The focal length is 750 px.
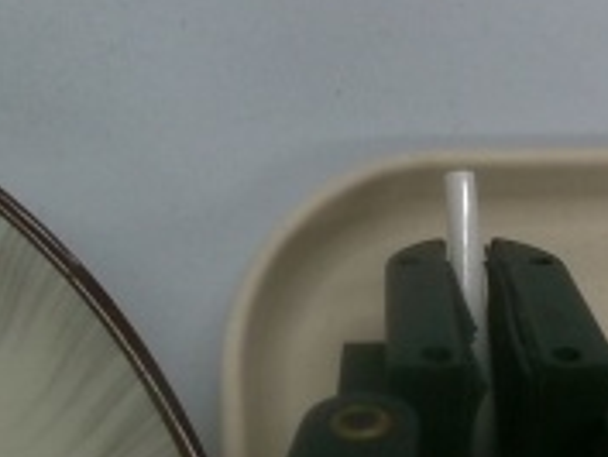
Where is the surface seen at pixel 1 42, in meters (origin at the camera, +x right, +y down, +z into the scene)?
(-0.051, -0.032, 0.136)

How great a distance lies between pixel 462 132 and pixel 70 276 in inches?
3.05

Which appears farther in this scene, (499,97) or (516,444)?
(499,97)

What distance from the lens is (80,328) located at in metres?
0.089

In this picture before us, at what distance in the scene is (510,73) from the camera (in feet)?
0.467

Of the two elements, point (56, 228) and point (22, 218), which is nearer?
point (22, 218)

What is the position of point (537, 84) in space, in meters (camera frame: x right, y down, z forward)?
(0.046, -0.028, 0.142)

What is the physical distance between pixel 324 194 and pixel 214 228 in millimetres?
22

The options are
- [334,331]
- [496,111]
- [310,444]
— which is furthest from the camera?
[496,111]

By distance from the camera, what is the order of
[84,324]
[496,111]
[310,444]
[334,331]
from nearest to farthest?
[310,444]
[84,324]
[334,331]
[496,111]

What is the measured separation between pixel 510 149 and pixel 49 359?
0.087m

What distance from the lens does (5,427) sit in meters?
0.098

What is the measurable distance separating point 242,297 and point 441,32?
0.230ft

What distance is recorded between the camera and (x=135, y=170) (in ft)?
0.423

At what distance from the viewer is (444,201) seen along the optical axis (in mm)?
123

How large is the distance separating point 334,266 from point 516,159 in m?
0.036

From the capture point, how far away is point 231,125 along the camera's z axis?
5.26 inches

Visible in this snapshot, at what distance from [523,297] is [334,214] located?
0.135 feet

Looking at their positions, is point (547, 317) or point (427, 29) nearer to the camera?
point (547, 317)

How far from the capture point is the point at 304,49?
140mm

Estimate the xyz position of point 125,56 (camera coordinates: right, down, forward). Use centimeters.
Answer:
(-3.1, -3.0, 13.7)

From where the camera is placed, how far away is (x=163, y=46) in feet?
0.453

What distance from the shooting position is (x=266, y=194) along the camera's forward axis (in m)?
0.129
